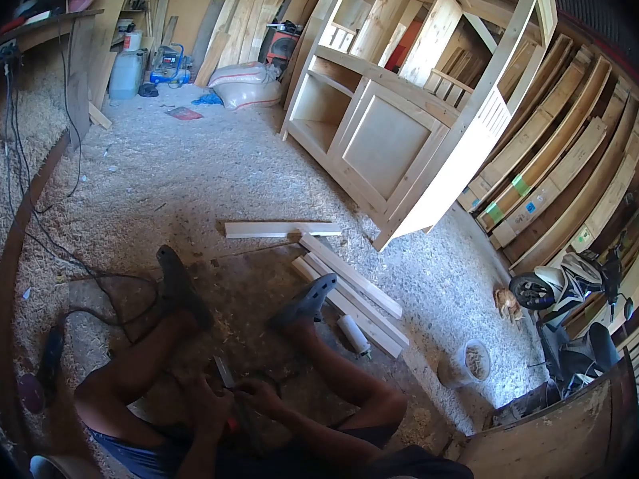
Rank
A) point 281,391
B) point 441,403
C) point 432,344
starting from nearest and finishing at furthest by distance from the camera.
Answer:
point 281,391, point 441,403, point 432,344

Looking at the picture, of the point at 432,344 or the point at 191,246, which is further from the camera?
the point at 432,344

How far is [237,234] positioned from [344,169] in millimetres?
705

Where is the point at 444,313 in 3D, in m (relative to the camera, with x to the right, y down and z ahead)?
(0.672, 0.402, 1.155)

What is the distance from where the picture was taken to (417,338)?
0.988 meters

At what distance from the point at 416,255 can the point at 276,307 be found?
3.103ft

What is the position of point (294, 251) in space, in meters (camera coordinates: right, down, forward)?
(-0.105, 0.048, 1.012)

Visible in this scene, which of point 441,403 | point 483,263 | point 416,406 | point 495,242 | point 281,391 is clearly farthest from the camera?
point 495,242

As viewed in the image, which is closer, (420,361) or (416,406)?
(416,406)

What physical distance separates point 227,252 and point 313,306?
14.93 inches

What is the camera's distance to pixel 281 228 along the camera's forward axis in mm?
1058

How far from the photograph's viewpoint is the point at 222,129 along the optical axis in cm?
153.2

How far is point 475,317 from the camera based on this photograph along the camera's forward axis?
1256mm

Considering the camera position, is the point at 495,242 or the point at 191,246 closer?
the point at 191,246

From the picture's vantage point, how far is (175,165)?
3.501ft

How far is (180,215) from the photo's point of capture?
2.936 ft

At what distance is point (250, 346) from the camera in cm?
68.8

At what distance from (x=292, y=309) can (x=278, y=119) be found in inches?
73.67

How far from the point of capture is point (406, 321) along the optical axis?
3.400 ft

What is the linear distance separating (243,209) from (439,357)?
1.143 metres

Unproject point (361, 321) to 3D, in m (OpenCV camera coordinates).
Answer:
(0.161, 0.312, 0.894)

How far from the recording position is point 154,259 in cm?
71.5

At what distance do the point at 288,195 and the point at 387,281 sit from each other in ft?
2.182
